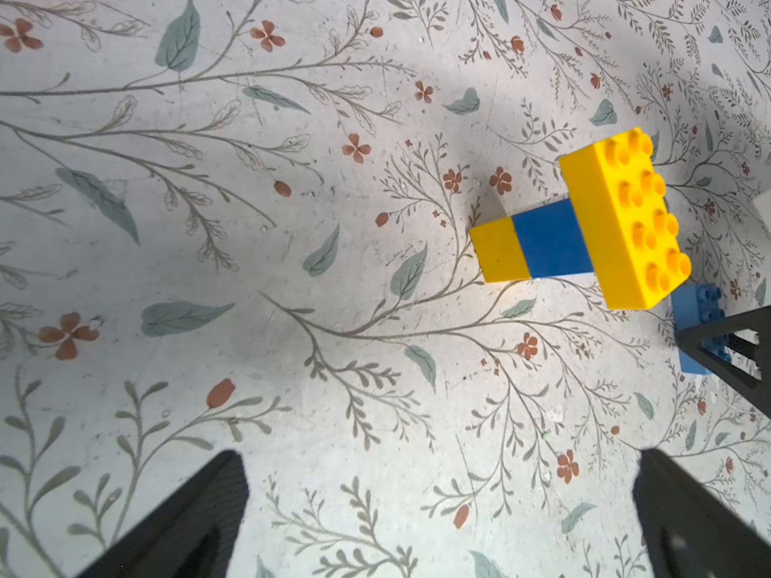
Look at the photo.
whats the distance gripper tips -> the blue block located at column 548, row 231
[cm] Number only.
11.5
